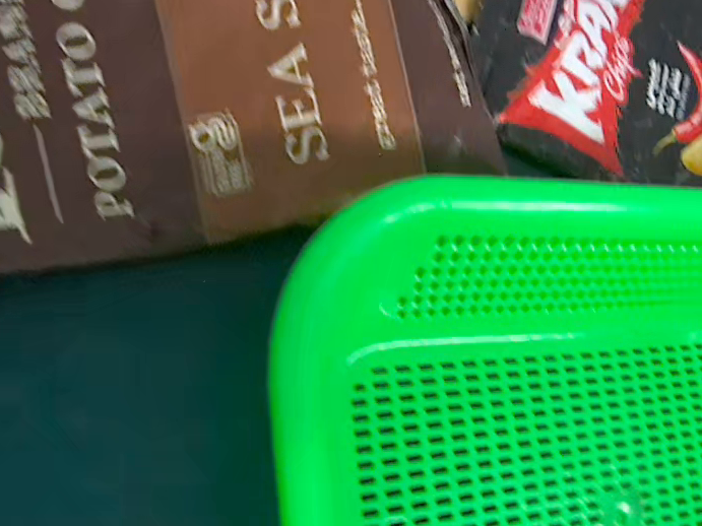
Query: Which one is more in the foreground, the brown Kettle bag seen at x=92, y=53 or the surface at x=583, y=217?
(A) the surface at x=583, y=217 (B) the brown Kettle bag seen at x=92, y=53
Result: (A)
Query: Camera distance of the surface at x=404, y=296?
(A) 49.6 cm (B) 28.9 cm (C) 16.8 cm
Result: (B)
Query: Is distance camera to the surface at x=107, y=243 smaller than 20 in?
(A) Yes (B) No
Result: (A)
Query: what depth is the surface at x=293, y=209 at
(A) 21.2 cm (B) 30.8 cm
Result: (B)
